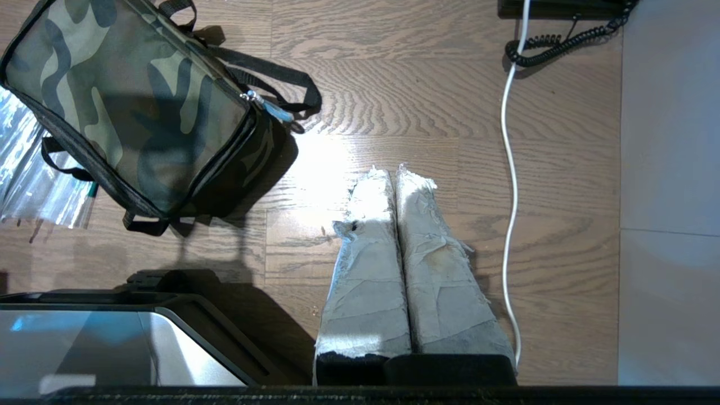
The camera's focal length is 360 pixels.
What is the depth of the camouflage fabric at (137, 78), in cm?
47.7
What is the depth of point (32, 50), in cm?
47.4
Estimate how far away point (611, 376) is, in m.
0.631
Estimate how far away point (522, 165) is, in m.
0.632
